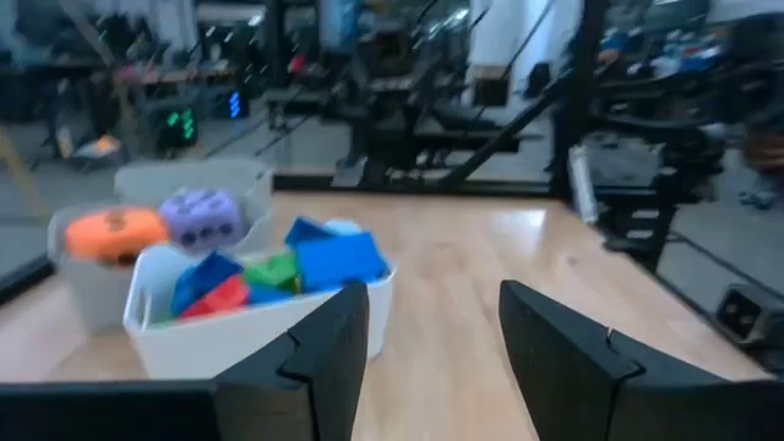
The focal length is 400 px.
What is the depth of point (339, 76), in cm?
57.9
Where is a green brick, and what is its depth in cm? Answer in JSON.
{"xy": [273, 273], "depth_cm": 33.8}
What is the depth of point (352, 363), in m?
0.08
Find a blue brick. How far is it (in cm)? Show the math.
Position in the image: (338, 261)
Endpoints: (300, 269), (380, 253)
Size in the image = sqrt((380 - 300)^2 + (269 - 253)^2) = 82 px
Physical size: about 6.4 cm
Depth = focal length * physical size / size in the image = 400 * 6.4 / 82 = 31.2 cm
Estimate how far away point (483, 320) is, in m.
0.40
